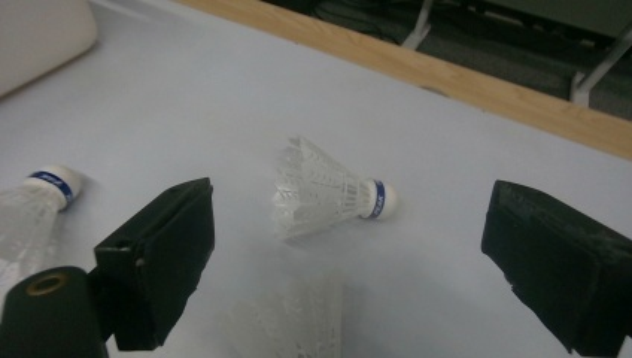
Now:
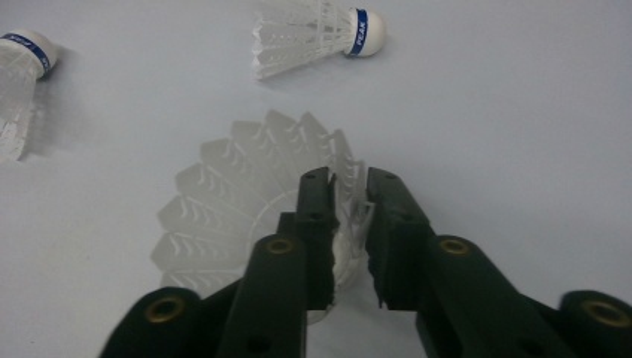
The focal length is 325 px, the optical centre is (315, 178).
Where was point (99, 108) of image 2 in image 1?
hidden
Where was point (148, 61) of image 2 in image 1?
hidden
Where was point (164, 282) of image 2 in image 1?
out of view
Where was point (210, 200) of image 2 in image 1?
out of view
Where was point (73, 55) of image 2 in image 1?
[95, 186]
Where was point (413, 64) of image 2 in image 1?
[422, 230]
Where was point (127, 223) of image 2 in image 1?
out of view
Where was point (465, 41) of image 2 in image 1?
[466, 210]
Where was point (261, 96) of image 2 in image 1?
[280, 251]
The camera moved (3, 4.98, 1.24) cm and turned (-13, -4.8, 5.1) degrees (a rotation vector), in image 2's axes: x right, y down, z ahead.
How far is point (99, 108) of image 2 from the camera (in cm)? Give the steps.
In image 1: hidden, so can't triangulate
Estimated depth ≈ 19.7 cm
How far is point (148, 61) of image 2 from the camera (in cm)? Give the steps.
In image 1: hidden, so can't triangulate
Estimated depth ≈ 21.1 cm
